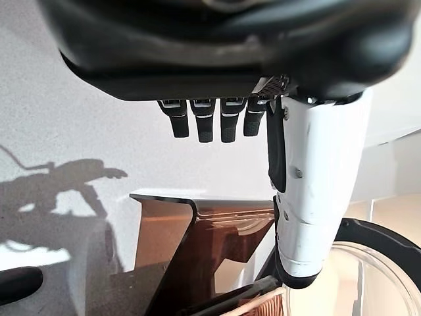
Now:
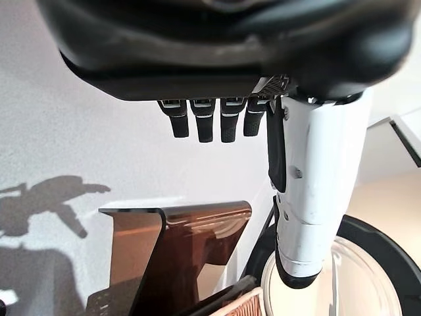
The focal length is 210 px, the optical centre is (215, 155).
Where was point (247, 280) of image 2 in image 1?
[268, 281]
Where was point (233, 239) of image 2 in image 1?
[255, 237]
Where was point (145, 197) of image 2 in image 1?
[171, 187]
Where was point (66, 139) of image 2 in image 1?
[103, 126]
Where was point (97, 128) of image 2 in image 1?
[131, 118]
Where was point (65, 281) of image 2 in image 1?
[96, 258]
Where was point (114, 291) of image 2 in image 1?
[138, 274]
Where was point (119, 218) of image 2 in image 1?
[147, 204]
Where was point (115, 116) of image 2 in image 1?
[148, 107]
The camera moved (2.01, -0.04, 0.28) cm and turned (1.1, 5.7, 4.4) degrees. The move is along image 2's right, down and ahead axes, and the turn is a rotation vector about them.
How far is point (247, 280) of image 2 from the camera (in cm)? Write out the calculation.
In image 1: (268, 281)
Lens distortion: small
Without the rotation = (268, 281) rotated by (-1.1, -5.7, -4.4) degrees = (256, 280)
Shift in x = 256 − 247 = 9 px, too small to triangulate
Estimated depth ≈ 47.4 cm
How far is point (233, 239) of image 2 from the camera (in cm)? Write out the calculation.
In image 1: (255, 237)
Lens distortion: small
Without the rotation = (255, 237) rotated by (-1.1, -5.7, -4.4) degrees = (240, 238)
Shift in x = 240 − 233 = 7 px, too small to triangulate
Estimated depth ≈ 57.8 cm
